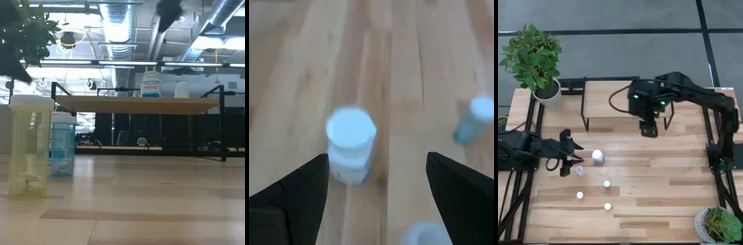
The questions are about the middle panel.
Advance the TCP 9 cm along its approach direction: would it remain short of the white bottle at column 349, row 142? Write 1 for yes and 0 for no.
0
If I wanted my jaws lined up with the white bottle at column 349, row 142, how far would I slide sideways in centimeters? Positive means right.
-1.6
